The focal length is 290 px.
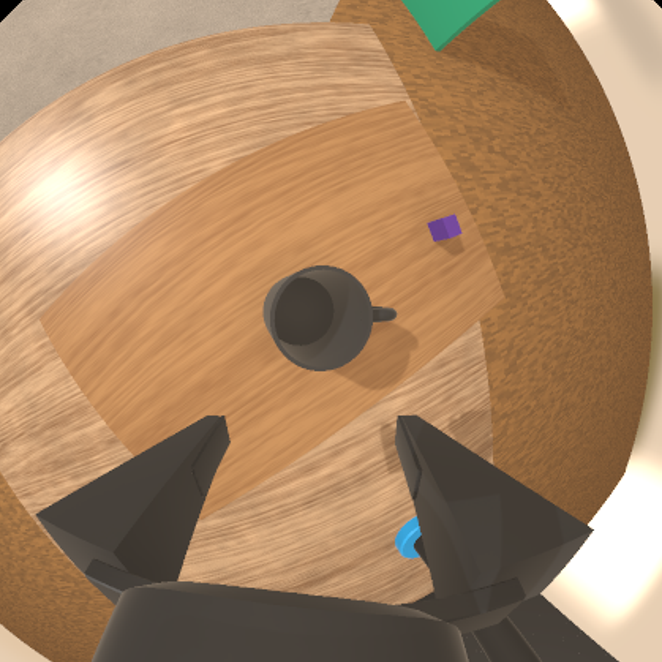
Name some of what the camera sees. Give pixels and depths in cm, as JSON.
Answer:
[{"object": "block", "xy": [444, 228], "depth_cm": 28.5}, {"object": "mug", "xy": [321, 316], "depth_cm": 28.4}]

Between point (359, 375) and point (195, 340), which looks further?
point (359, 375)

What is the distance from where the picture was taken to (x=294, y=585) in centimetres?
32.8

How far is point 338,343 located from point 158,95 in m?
0.334

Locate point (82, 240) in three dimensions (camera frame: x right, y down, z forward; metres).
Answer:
(-0.249, -0.095, 0.211)

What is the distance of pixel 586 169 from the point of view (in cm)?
140.7

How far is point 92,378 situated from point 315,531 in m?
0.327

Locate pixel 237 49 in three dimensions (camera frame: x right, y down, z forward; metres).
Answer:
(-0.111, -0.334, 0.220)

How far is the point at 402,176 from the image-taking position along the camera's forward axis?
29.3 cm

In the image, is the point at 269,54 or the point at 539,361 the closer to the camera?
the point at 269,54

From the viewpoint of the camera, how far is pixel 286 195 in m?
0.263

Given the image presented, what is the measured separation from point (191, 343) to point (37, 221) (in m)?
0.240

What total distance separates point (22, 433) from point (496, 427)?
1.738m

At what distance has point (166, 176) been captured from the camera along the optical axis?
229 millimetres

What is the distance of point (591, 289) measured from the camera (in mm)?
1504

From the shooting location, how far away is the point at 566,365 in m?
1.479

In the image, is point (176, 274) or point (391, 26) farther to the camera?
point (391, 26)

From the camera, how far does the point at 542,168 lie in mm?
1237
